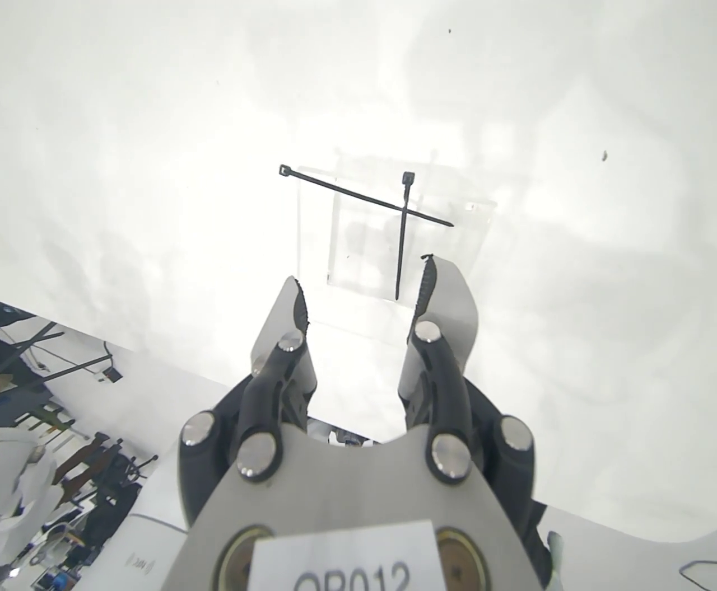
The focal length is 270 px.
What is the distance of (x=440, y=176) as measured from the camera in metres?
0.14

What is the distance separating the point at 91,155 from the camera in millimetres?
208

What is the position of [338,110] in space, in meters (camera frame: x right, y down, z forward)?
(-0.013, -0.096, 0.139)

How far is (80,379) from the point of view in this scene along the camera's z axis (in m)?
2.42

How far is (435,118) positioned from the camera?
12.9 centimetres

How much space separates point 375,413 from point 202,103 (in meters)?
0.29

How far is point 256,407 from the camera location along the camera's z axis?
0.06 metres

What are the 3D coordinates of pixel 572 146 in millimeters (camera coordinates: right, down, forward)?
(99, -65, 119)

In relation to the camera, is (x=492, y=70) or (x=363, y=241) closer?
(x=492, y=70)

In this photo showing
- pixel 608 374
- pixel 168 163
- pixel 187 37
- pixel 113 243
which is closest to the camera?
pixel 187 37

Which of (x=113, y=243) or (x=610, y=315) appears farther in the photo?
(x=113, y=243)

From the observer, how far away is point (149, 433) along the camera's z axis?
8.538 ft

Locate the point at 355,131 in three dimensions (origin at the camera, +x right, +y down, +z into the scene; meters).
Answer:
(-0.004, -0.086, 0.142)

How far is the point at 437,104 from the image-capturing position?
126 millimetres

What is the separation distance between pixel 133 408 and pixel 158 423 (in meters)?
0.29

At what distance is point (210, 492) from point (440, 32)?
0.605ft

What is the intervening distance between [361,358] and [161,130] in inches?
9.13

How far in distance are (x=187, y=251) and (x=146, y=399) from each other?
291.3cm

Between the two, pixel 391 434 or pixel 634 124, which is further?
pixel 391 434

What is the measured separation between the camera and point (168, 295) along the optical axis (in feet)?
0.87

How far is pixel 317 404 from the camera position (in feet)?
0.91

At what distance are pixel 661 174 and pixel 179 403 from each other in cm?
281.4

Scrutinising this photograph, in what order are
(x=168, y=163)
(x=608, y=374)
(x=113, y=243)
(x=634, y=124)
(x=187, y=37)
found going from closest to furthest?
(x=634, y=124) < (x=187, y=37) < (x=608, y=374) < (x=168, y=163) < (x=113, y=243)
